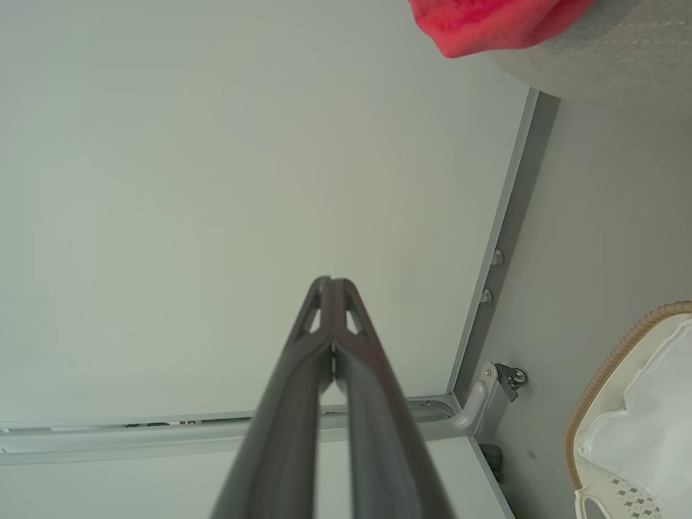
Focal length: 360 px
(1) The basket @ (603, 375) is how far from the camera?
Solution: ~16.0 inches
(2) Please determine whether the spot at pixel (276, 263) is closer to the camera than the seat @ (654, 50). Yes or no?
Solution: No
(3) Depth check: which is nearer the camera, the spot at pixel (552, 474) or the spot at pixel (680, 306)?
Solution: The spot at pixel (680, 306)
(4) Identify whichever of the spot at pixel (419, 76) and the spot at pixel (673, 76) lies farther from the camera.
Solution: The spot at pixel (419, 76)
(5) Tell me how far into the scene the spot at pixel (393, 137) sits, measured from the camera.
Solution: ~24.5 inches
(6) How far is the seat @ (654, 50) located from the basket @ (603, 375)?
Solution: ~14.2 inches
